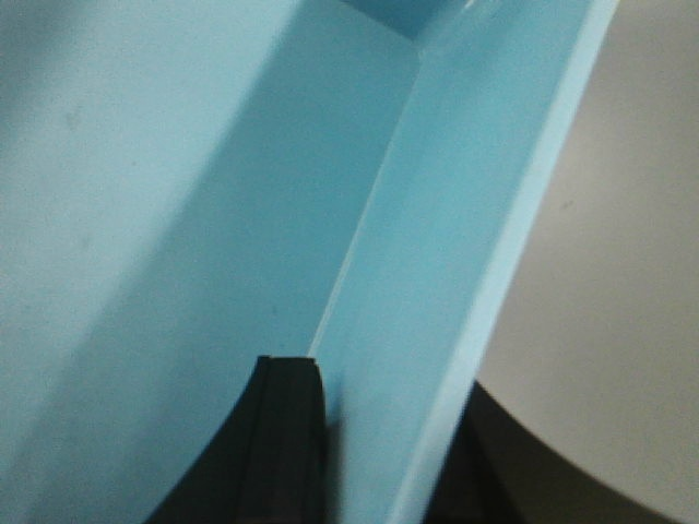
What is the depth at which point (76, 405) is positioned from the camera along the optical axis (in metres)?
0.163

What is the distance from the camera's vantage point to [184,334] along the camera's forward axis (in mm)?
172

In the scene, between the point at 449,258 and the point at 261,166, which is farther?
the point at 261,166

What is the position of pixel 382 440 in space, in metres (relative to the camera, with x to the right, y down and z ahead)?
(0.005, 0.029, 0.080)

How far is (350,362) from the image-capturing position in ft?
0.410

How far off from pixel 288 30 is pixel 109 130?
7.1cm

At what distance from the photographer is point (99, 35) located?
0.180m

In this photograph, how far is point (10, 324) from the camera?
164mm

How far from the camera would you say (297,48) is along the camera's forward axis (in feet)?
0.635

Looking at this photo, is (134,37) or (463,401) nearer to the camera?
(463,401)

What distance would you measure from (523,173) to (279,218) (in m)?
0.113

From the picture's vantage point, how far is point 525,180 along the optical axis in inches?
3.31

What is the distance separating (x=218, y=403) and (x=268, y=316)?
31 millimetres

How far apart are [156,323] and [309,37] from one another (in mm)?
113

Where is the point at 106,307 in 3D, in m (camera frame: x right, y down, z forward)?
(-0.075, 0.020, 0.169)

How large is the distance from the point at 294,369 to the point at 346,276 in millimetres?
78

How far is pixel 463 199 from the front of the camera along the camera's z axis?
0.104 m

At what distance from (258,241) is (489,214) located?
0.108 m

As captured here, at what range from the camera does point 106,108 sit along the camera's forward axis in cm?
17.7

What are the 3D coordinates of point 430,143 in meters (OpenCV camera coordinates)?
(0.023, -0.028, 0.152)

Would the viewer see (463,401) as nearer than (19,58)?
Yes
